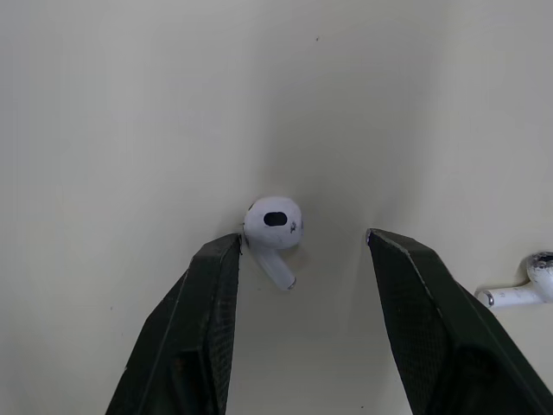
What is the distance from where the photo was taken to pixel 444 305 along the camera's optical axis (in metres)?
0.06

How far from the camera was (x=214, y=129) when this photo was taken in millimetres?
94

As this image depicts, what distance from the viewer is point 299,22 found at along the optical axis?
0.288ft

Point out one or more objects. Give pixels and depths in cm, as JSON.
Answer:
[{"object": "earbud", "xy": [274, 220], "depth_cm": 9.8}]

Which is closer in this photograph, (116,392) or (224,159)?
(116,392)

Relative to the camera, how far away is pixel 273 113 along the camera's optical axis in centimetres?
9.4

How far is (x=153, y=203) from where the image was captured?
98 millimetres

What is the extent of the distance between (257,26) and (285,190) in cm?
4.4

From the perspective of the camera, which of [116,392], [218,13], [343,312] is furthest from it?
[343,312]

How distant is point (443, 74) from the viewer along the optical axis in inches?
3.71

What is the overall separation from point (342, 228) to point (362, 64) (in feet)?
0.15

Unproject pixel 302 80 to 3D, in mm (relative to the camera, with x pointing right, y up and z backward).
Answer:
(7, 35, -92)

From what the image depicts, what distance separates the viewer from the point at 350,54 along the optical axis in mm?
91

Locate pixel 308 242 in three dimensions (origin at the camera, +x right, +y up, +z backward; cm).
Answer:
(0.9, -1.0, -10.4)

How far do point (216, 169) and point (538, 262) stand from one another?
0.343 ft

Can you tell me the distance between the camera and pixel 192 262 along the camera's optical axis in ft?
0.27

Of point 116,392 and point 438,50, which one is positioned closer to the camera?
point 116,392
